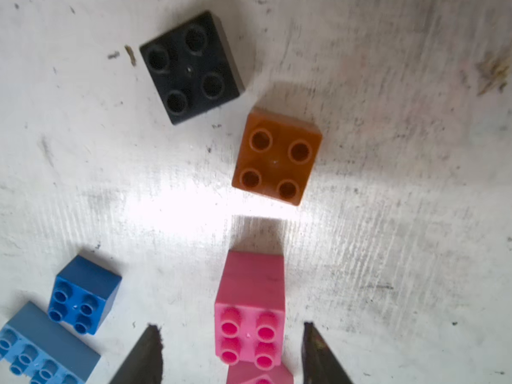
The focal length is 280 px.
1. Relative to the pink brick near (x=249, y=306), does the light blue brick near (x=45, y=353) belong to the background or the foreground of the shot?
The background.
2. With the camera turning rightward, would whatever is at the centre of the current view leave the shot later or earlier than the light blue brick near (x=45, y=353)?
Later.
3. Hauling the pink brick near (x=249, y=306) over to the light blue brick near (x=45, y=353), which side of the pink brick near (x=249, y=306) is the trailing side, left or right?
Right.
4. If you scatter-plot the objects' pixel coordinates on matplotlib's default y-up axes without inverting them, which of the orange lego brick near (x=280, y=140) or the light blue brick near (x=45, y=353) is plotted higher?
The light blue brick.
